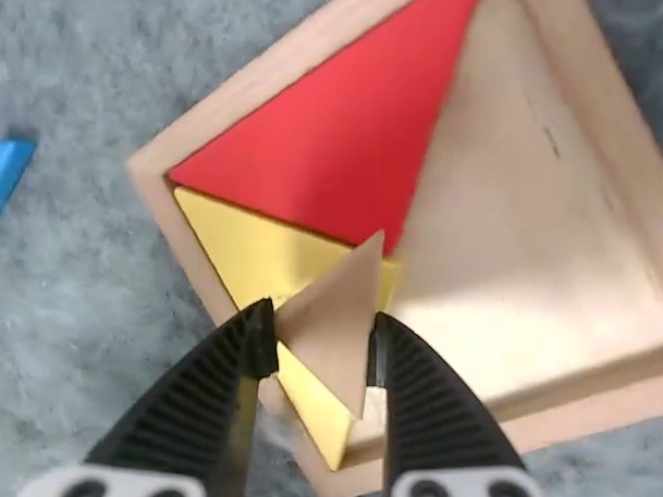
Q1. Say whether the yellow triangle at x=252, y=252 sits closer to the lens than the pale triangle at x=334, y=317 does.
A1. no

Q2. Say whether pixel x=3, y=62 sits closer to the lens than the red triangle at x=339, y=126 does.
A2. no

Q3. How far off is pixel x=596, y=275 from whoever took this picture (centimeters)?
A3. It's 11.7 centimeters away.

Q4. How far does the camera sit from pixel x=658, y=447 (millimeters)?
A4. The camera is 128 millimeters from pixel x=658, y=447.

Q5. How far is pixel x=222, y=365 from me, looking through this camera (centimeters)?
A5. 10.1 centimeters.

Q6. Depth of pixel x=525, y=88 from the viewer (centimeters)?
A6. Roughly 11.2 centimeters from the viewpoint.

